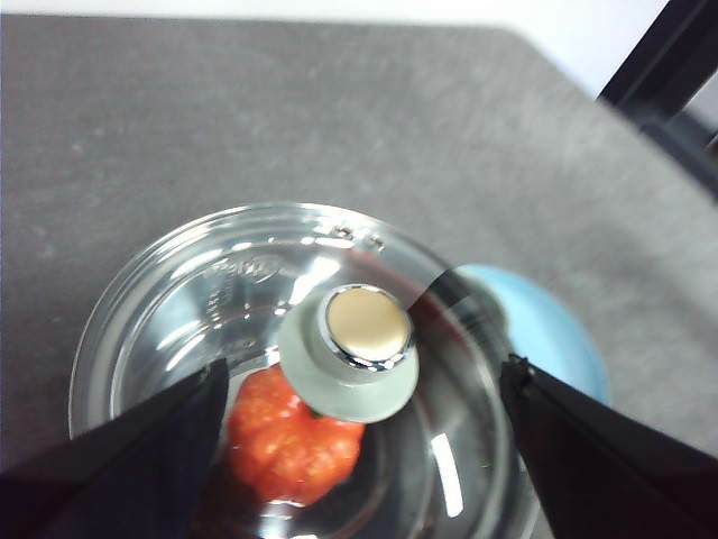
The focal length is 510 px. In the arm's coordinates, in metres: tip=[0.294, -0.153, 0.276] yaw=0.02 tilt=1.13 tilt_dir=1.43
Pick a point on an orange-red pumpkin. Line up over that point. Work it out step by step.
Orange-red pumpkin: at (293, 431)
Where the gripper would land: below the image
Offset right in the image ≈ 0.006 m
Offset up in the image ≈ 0.050 m
Image right, in the arm's axes = (cos(yaw), sin(yaw)) = (cos(0.02), sin(0.02)) = (1.000, 0.020)
Image up, in the arm's axes = (-sin(yaw), cos(yaw)) = (-0.020, 1.000)
Move = offset right × image right + offset up × image up = 0.006 × (1.000, 0.020) + 0.050 × (-0.020, 1.000) = (0.005, 0.050) m
New position = tip + move = (0.294, -0.153) + (0.005, 0.050) = (0.299, -0.103) m
Distance to move = √(0.005² + 0.050²) = 0.050 m
Lined up to begin with (within 0.02 m)? 0.050 ≥ 0.02, so no
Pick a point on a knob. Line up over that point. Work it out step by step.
Knob: at (350, 349)
Where the gripper would land: below the image
Offset right in the image ≈ 0.014 m
Offset up in the image ≈ 0.052 m
Image right, in the arm's axes = (cos(yaw), sin(yaw)) = (cos(0.02), sin(0.02)) = (1.000, 0.020)
Image up, in the arm's axes = (-sin(yaw), cos(yaw)) = (-0.020, 1.000)
Move = offset right × image right + offset up × image up = 0.014 × (1.000, 0.020) + 0.052 × (-0.020, 1.000) = (0.013, 0.052) m
New position = tip + move = (0.294, -0.153) + (0.013, 0.052) = (0.307, -0.101) m
Distance to move = √(0.013² + 0.052²) = 0.054 m
Lined up to begin with (within 0.02 m)? 0.054 ≥ 0.02, so no
